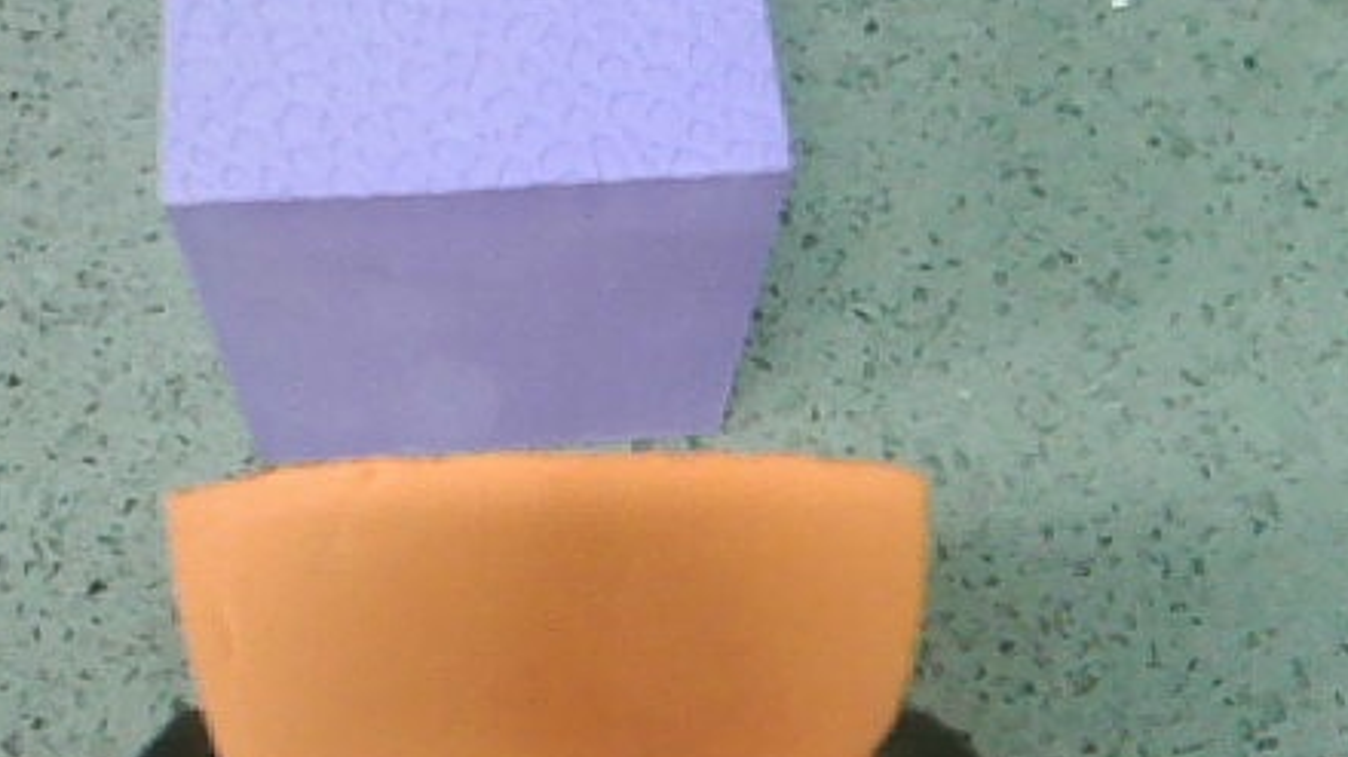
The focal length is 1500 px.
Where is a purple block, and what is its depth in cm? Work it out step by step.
Position in the image: (476, 151)
Opposite edges: (166, 128), (785, 128)
Apparent size = 785 - 166 = 619 px
True size ≈ 5.9 cm
Depth = focal length · true size / apparent size = 1500 · 5.9 / 619 = 14.3 cm
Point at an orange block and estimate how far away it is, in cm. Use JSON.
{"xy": [552, 715], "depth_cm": 10.3}
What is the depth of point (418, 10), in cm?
15.1
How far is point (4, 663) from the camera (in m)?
0.184
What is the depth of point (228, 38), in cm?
14.9
